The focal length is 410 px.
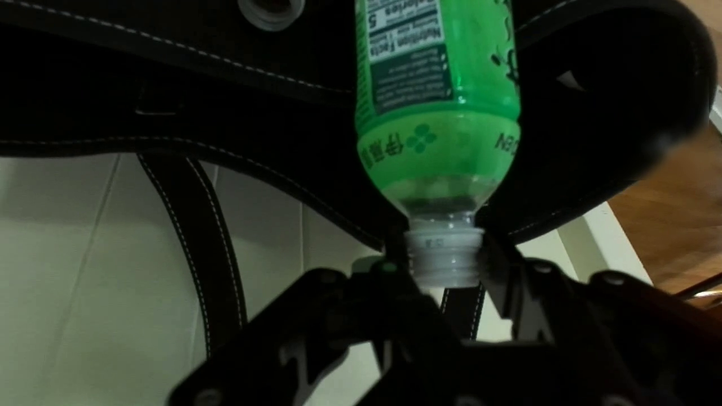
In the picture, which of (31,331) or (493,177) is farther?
(31,331)

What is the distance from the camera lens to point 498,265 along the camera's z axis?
14.2 centimetres

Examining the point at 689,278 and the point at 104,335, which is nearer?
the point at 104,335

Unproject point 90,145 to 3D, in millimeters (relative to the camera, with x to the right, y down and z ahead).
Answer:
(-133, -29, 201)

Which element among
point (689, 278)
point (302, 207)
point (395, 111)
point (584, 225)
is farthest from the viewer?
point (689, 278)

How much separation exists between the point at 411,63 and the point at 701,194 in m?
2.03

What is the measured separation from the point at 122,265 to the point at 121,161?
0.346ft

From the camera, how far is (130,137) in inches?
8.08

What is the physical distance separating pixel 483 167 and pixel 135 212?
0.31 meters

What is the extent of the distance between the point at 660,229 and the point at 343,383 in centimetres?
203.4

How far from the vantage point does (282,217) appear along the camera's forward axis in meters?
0.39

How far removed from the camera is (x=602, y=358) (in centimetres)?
8.1

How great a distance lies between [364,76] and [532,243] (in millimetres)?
416

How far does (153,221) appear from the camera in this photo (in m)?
0.35

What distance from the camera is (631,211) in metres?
1.73

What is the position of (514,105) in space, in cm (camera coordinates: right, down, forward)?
(5.3, -3.5, 14.6)

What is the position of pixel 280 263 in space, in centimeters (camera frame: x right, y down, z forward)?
(-7.3, 5.2, 36.2)

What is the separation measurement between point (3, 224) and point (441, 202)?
332 mm

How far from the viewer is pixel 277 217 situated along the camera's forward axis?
38.8cm

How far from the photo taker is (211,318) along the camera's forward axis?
27.7 centimetres

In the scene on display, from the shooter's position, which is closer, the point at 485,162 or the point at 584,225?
the point at 485,162

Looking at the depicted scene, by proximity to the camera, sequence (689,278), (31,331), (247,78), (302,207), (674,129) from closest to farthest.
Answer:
1. (247,78)
2. (674,129)
3. (31,331)
4. (302,207)
5. (689,278)

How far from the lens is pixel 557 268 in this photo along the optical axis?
0.13m
